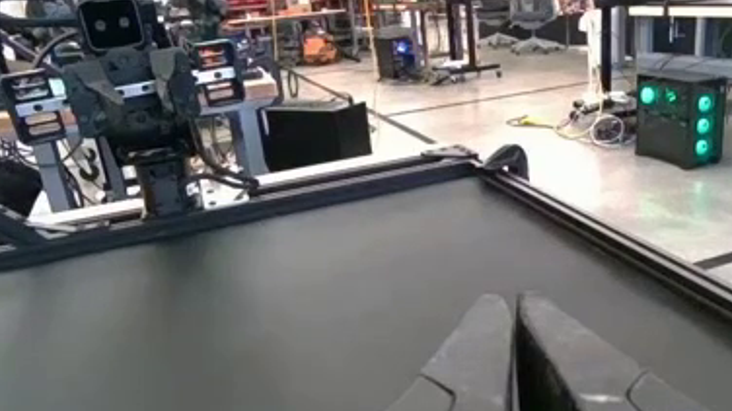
Q1. Which of the spot at pixel (96, 351) or the spot at pixel (512, 119) is the shorter distance from the camera? Use a full sentence.
A1. Of the spot at pixel (96, 351) and the spot at pixel (512, 119), the camera is closer to the spot at pixel (96, 351).

Q2. Which of the spot at pixel (612, 302) or the spot at pixel (485, 125) is the shorter distance from the camera? Use a full sentence.
A2. Of the spot at pixel (612, 302) and the spot at pixel (485, 125), the camera is closer to the spot at pixel (612, 302).

Q3. Which of the spot at pixel (686, 180) or the spot at pixel (168, 168) is the shorter distance from the camera? Use a full sentence.
A3. Of the spot at pixel (686, 180) and the spot at pixel (168, 168), the camera is closer to the spot at pixel (168, 168).

Q4. From the viewpoint of this shot, is the spot at pixel (530, 343) under 2 in away?
A4. No

